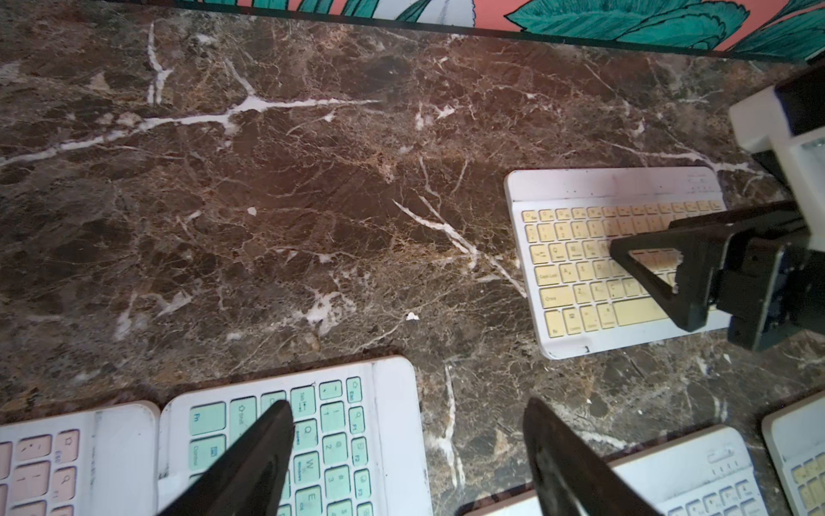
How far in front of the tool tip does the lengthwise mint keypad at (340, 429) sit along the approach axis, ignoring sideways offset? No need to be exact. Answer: around 0.05 m
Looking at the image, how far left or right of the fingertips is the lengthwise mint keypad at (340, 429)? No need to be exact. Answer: left 0.04 m
